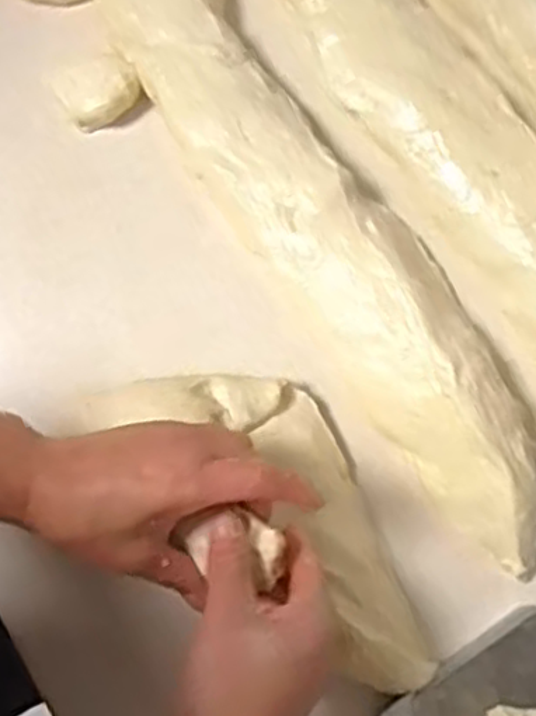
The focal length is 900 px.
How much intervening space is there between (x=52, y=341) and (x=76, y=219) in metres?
0.089

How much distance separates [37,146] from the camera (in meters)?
0.655

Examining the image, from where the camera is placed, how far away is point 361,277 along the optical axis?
0.589 m

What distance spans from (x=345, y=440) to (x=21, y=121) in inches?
13.13

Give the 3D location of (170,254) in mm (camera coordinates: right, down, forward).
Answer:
(-69, -74, 639)

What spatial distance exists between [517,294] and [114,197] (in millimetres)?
293

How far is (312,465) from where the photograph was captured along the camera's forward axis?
1.890 ft

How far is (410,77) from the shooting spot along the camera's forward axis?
63.4cm

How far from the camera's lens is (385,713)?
542 millimetres

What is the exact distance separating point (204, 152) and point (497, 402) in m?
0.258

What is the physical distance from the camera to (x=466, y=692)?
0.534m

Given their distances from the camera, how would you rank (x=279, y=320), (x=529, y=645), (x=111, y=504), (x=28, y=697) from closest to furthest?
1. (x=111, y=504)
2. (x=529, y=645)
3. (x=279, y=320)
4. (x=28, y=697)

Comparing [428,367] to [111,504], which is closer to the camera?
[111,504]

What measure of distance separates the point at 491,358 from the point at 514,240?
82mm

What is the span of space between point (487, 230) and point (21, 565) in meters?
0.385

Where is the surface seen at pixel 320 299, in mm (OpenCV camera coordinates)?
(36, -40, 606)

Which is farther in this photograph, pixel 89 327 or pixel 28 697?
pixel 28 697

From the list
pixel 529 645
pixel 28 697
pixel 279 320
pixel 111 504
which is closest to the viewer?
pixel 111 504

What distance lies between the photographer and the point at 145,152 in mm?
658

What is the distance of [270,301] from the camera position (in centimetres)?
62.7

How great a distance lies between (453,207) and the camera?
617 millimetres

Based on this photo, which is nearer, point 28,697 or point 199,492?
point 199,492

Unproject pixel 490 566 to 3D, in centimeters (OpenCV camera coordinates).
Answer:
(14.2, 13.2, 57.1)
